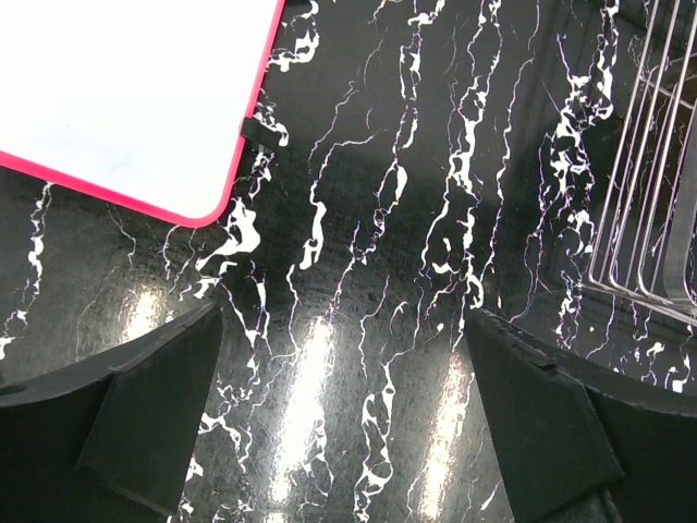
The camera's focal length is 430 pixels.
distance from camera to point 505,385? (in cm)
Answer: I'd estimate 11.6 cm.
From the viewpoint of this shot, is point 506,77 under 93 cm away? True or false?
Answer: true
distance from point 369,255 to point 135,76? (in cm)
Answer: About 19.3 cm.
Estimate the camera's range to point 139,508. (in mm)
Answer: Somewhere near 92 mm.
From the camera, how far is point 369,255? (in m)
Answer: 0.332 m, roughly.
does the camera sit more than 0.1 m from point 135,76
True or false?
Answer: true
